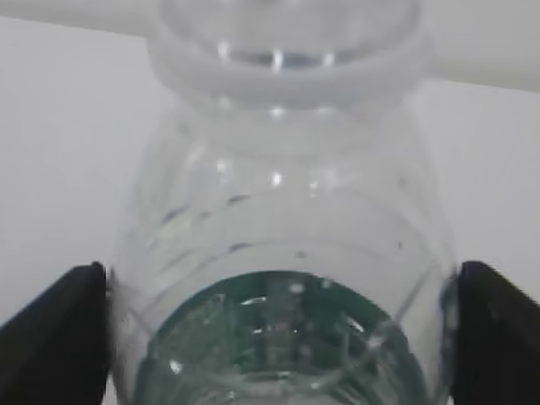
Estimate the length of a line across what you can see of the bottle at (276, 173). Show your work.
True size ≈ 14.4 cm
Endpoints: (139, 173), (430, 173)
Apparent size = 430 − 139 = 291 px
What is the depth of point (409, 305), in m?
0.258
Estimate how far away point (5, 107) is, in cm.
36.0
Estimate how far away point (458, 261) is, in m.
0.277
